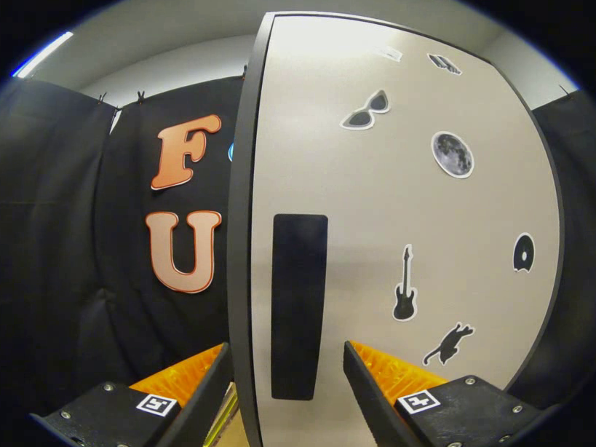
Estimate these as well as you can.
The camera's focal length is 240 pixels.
pixel (207, 221) depth (from camera) = 68.4 centimetres
farther from lens, pixel (152, 381) or pixel (170, 195) = pixel (170, 195)
camera depth of pixel (135, 212) = 70.4 centimetres
pixel (126, 129) distance from lens = 73.4 centimetres
pixel (123, 206) depth estimate = 70.4 centimetres
distance camera to pixel (180, 160) = 70.8 centimetres
Distance (pixel (180, 160), pixel (170, 195)) = 14.0 centimetres
Euclidean distance pixel (152, 381) to pixel (123, 206) = 86.6 centimetres
